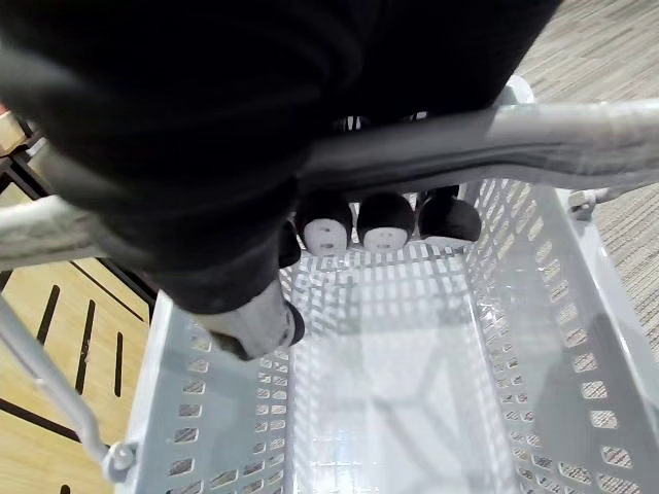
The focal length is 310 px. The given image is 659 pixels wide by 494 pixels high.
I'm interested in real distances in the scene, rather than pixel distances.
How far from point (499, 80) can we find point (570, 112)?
17 millimetres

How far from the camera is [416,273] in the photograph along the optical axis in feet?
1.213

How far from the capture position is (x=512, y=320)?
0.797 ft

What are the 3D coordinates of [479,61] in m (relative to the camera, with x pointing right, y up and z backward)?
(0.032, 0.040, -0.062)

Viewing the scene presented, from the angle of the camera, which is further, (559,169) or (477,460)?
(477,460)

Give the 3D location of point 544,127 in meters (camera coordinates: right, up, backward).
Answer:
(0.049, 0.029, -0.068)

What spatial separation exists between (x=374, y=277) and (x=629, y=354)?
25.8 cm

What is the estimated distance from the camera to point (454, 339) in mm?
326

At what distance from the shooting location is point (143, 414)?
0.166m

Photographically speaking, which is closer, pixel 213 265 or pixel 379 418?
pixel 213 265

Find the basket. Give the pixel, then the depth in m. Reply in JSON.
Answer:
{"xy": [514, 341], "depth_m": 0.244}

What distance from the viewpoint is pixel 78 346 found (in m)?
0.695

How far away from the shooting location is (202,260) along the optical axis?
0.064 metres

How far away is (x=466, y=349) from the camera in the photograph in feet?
1.044

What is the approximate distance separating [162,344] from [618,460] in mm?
246

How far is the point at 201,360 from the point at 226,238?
17.6cm

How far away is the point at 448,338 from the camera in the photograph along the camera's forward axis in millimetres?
328

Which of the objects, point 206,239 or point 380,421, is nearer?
point 206,239
